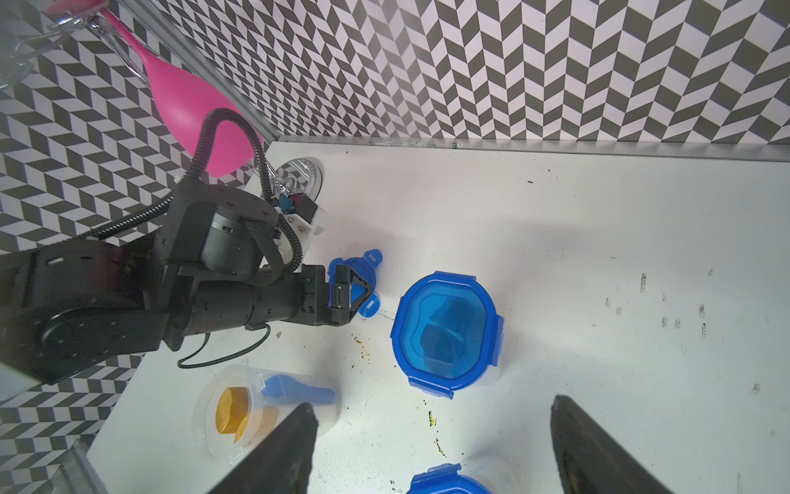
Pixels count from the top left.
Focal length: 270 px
From the fingertips, the distance to the gold-capped bottle @ [233, 410] comes to 294 mm.
The side of the gripper that the toothbrush @ [298, 392] is on is the left.
Along the gripper's pointing direction, the toothbrush @ [298, 392] lies ahead of the fingertips by 152 mm.
